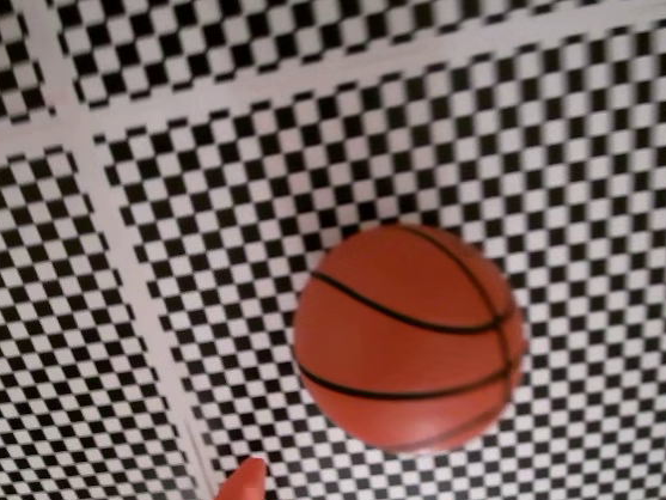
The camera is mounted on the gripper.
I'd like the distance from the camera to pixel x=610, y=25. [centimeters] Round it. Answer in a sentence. Measured from the camera, pixel x=610, y=25 is 11 cm away.
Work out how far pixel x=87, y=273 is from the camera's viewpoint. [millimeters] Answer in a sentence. Relative to the camera, pixel x=87, y=273 sits at a depth of 139 mm.
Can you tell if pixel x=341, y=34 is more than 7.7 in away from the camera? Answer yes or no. No
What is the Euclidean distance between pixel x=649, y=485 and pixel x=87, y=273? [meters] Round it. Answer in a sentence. Measured in 3D, the distance from pixel x=649, y=485 to pixel x=87, y=273 is 0.24 m.
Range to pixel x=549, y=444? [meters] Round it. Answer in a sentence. Pixel x=549, y=444 sits 0.17 m from the camera.
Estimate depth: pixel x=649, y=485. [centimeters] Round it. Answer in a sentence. Pixel x=649, y=485 is at a depth of 18 cm.
